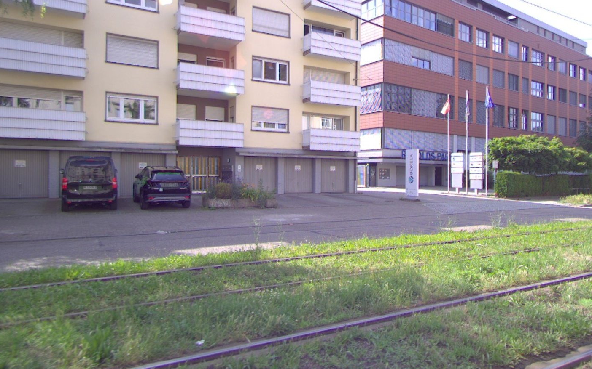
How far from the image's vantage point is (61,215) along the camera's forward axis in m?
14.0

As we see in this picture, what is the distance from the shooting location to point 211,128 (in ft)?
72.2

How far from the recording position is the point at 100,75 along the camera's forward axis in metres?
20.4

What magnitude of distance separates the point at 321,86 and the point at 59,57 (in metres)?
13.7

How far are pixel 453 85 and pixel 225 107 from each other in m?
31.4

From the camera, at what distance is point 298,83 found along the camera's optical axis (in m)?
25.5

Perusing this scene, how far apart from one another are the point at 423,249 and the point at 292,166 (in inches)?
720

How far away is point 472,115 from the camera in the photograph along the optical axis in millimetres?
48490

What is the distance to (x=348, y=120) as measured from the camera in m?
27.4

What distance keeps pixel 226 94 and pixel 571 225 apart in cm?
1856

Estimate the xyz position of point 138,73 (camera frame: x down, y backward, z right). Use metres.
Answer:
(-5.42, -21.19, -7.99)

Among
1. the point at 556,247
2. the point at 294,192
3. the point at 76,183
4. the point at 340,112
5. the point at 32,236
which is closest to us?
the point at 556,247

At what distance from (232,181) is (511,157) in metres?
19.3

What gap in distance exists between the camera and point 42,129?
18.5 m

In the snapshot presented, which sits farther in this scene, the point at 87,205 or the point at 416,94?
the point at 416,94

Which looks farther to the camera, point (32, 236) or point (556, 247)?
point (32, 236)

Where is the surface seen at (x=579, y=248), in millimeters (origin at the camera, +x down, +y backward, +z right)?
(1167, -7731, 5372)

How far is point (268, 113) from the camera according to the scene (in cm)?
2479

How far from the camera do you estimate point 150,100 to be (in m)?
25.9

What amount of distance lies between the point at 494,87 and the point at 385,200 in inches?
1506

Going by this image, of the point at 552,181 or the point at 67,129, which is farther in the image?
the point at 552,181

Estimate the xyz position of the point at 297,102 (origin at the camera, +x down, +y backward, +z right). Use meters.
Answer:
(-4.87, -25.55, 0.11)

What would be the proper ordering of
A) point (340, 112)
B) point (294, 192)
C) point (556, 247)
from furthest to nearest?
point (340, 112), point (294, 192), point (556, 247)
